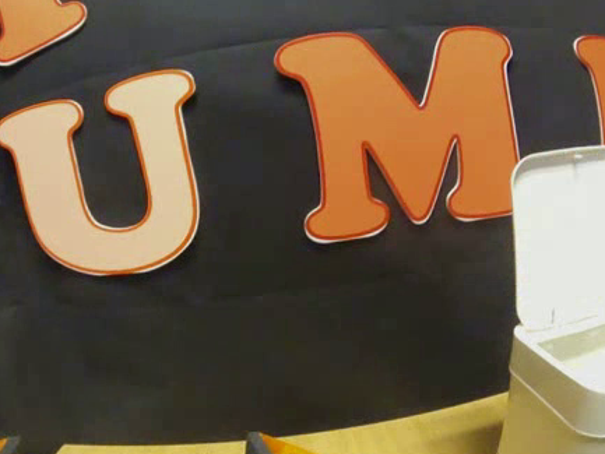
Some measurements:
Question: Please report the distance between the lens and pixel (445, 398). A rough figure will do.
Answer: 658 mm

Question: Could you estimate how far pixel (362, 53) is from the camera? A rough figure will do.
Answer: 550 mm

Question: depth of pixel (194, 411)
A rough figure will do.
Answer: 601 mm

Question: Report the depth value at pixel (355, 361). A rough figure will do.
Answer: 621 mm

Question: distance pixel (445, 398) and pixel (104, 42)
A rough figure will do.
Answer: 779 mm

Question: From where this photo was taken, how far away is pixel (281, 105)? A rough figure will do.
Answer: 550 mm

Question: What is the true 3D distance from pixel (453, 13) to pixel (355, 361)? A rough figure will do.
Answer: 565 mm

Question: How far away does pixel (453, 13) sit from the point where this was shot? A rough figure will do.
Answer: 540 mm

